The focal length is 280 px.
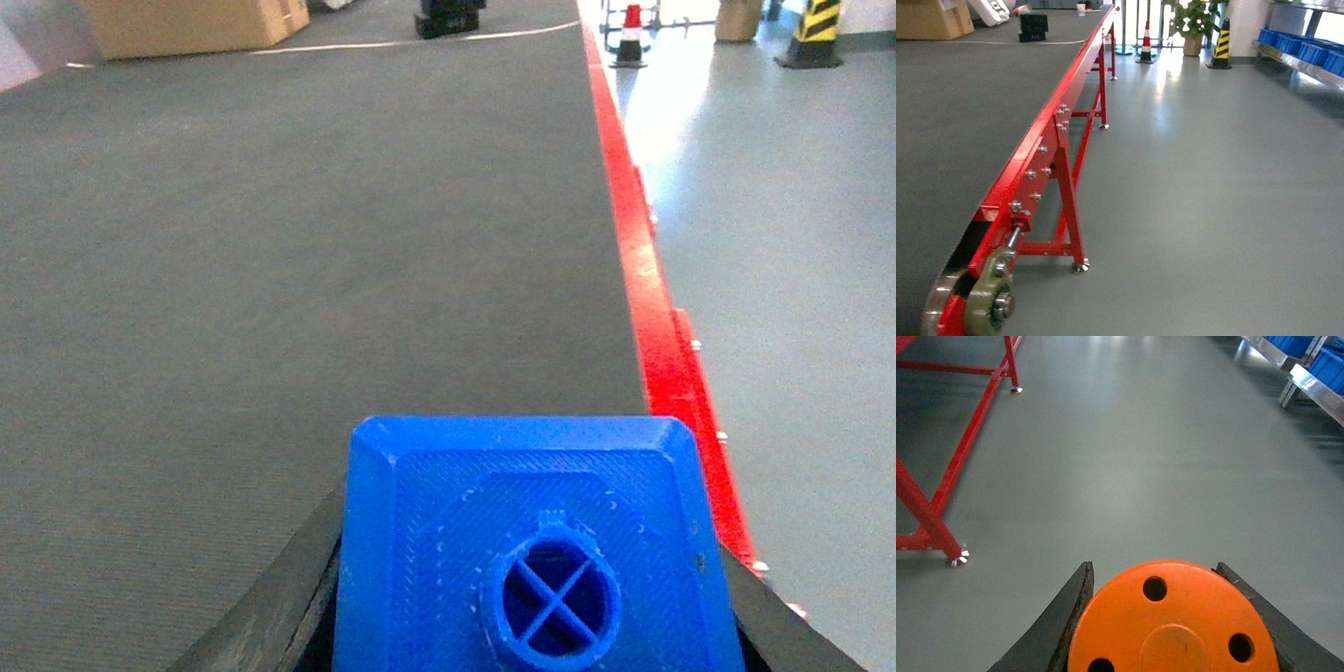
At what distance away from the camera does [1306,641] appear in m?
0.066

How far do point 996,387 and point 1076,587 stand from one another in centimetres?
204.3

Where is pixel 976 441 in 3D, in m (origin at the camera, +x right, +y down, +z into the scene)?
(-0.839, -0.387, 1.592)

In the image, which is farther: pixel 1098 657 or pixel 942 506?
pixel 942 506

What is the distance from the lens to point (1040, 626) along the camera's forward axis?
0.226ft

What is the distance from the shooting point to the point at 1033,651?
0.063m

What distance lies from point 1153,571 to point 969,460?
65.51 inches

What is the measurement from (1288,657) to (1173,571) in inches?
1.20

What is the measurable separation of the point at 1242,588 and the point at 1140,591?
3.2 centimetres

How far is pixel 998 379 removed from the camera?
1.830m

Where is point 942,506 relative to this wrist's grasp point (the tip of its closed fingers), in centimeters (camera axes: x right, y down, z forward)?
(-73.4, -4.0, 101.4)

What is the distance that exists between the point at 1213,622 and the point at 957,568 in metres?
1.223

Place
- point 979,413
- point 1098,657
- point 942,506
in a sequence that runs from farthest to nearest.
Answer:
point 979,413 → point 942,506 → point 1098,657

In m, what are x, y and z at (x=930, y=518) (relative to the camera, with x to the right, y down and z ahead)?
(-0.610, 0.027, 0.883)

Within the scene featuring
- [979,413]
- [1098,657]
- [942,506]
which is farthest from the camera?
[979,413]

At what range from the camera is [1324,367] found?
6.146ft

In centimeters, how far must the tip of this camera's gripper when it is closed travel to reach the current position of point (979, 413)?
172.8

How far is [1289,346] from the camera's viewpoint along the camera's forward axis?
2190 millimetres

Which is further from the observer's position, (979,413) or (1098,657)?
(979,413)

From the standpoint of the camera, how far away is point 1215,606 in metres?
0.065

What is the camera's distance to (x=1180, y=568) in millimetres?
67

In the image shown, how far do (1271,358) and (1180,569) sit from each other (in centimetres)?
284.9

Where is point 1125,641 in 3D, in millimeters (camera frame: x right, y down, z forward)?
(0, 29, 62)

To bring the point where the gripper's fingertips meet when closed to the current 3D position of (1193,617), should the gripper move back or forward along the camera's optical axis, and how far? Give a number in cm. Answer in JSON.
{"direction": "back", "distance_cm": 3.7}

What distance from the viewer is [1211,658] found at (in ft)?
0.198

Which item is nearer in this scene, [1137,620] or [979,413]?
[1137,620]
